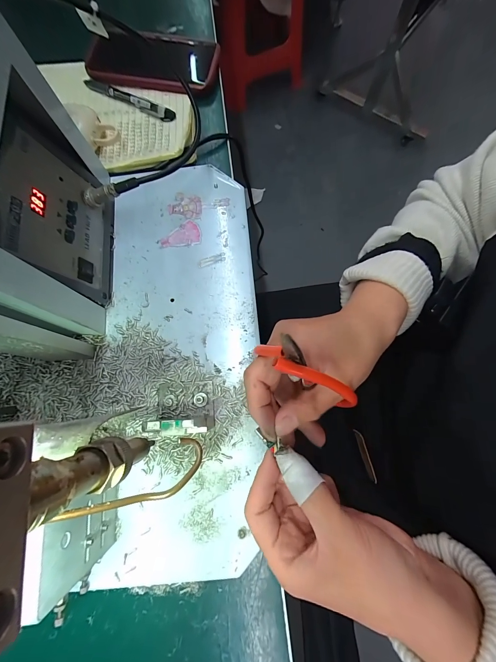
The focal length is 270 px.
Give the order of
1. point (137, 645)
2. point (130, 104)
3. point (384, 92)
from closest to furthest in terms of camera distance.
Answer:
point (137, 645) → point (130, 104) → point (384, 92)

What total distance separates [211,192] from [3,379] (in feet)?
0.910

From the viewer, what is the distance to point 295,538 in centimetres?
16.6

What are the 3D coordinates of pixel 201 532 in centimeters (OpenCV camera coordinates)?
(-3.8, 16.3, 22.1)

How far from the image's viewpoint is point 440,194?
0.250 meters

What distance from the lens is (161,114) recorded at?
13.16 inches

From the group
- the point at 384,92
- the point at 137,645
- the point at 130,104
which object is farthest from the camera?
the point at 384,92

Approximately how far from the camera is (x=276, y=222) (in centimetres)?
130.8

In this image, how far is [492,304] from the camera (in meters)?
0.184

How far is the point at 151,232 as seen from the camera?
29.1 cm

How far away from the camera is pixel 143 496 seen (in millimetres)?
153

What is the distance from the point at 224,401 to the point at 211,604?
0.532 feet

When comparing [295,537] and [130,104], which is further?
[130,104]

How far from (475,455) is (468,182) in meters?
0.220

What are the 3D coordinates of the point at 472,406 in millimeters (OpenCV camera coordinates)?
(146, 49, 177)

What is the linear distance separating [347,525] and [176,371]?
0.569 ft

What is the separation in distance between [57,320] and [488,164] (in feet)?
1.254

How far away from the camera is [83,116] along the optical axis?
1.045 ft

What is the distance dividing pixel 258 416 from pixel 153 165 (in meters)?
0.313

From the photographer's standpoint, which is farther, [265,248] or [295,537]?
[265,248]

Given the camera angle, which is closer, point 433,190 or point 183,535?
point 183,535

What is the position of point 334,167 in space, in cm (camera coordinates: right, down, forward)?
(38.1, -71.4, 119.4)

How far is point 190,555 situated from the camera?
21.8cm
